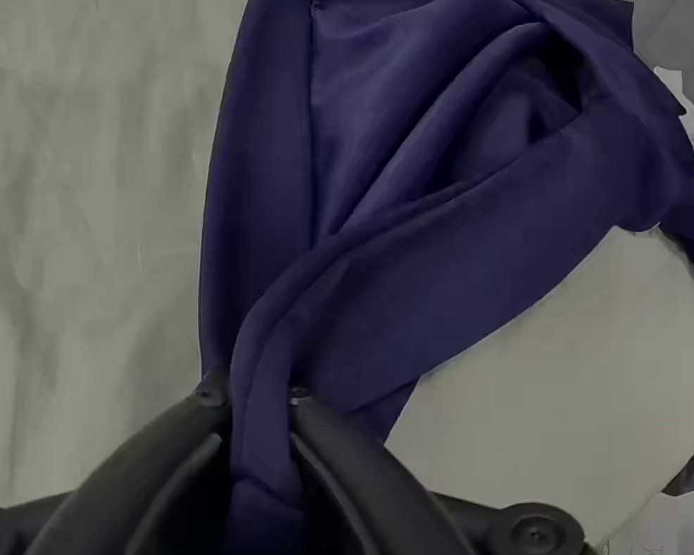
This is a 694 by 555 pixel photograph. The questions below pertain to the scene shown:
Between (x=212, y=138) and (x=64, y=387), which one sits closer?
(x=64, y=387)

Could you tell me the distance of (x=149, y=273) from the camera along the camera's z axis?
139mm

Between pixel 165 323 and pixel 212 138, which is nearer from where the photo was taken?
pixel 165 323

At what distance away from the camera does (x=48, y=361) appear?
0.368 feet

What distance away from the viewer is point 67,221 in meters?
0.130

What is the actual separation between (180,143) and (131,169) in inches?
1.05

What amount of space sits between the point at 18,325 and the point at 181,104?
12.6 cm

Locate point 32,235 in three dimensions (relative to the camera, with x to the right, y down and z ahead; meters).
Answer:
(-0.121, -0.012, 0.122)

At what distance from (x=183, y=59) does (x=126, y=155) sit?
0.243 feet

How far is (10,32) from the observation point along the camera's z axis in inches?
5.74

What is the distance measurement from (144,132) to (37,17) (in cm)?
13.5

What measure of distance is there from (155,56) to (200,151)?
0.072 m

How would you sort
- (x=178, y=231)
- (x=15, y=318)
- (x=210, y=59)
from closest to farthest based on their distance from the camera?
(x=15, y=318), (x=178, y=231), (x=210, y=59)

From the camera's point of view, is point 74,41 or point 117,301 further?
point 74,41

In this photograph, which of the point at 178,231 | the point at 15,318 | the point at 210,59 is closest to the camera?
the point at 15,318

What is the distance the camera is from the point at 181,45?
184 millimetres

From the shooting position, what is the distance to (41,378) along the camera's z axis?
4.29 inches

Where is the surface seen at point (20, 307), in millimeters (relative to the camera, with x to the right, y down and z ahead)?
(-116, 16, 112)

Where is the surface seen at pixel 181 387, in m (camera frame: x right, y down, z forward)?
(-0.056, 0.041, 0.130)

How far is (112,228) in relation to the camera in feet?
0.450

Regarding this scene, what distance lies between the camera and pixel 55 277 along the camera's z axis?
0.122 m

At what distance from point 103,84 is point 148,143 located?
0.049 meters

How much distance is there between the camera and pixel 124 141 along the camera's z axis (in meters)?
0.150
